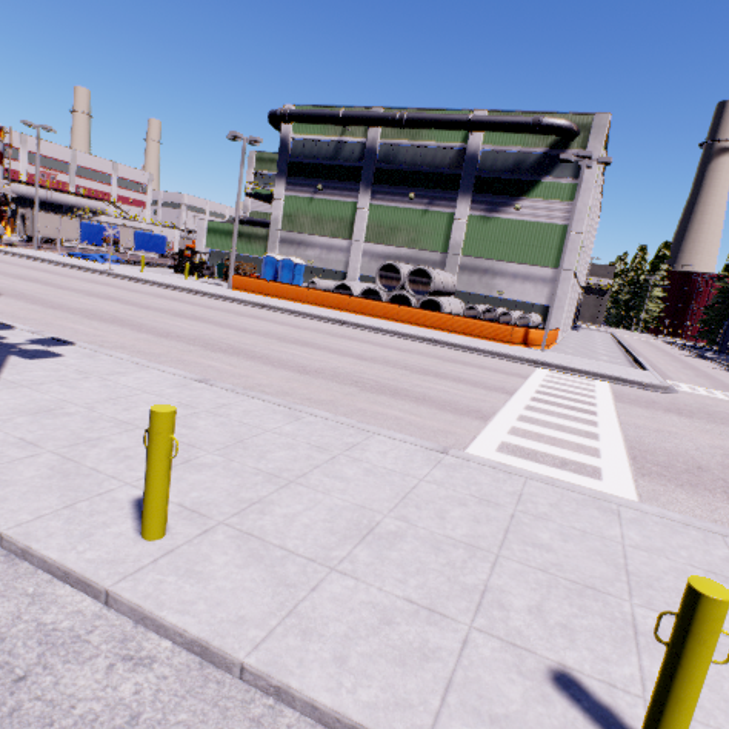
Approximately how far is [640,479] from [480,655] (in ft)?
22.0

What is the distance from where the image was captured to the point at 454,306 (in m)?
32.8

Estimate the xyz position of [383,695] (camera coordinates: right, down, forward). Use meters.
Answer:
(0.13, 2.10, 3.10)

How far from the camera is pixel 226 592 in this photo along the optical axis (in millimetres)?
3840

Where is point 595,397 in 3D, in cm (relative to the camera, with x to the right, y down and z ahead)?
(784, 111, 1639)

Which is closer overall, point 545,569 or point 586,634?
point 586,634

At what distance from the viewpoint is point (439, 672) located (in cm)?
334

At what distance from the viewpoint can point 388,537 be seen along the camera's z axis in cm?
500

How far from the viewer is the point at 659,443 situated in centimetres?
1156

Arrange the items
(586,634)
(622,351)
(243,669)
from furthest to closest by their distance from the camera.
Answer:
1. (622,351)
2. (586,634)
3. (243,669)

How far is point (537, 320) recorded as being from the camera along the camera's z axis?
3155 centimetres

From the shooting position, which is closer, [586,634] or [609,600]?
[586,634]

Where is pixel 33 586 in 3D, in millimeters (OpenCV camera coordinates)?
(-2529, 1699, 3819)

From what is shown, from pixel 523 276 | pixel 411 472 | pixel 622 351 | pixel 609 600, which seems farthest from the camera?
pixel 622 351

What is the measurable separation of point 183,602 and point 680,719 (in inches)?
129

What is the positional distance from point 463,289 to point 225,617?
34.8 meters

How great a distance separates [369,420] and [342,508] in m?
4.39

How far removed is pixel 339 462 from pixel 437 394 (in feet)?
22.2

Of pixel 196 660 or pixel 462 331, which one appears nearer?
pixel 196 660

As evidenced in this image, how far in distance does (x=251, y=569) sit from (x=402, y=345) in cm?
1796

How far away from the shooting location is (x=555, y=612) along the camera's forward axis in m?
4.18

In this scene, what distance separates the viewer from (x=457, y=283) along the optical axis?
36.7 m

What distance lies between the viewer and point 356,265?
39.8 metres
